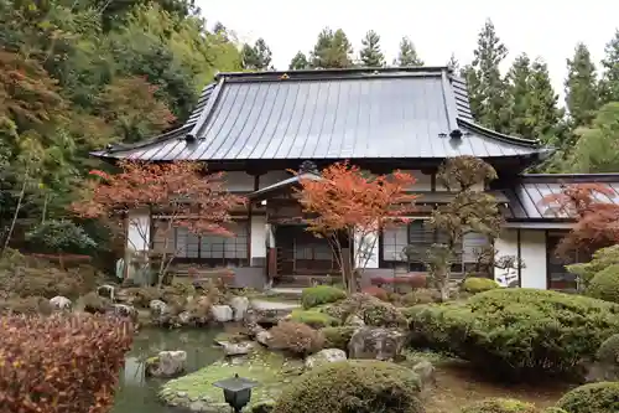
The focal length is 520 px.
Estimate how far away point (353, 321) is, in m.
9.773
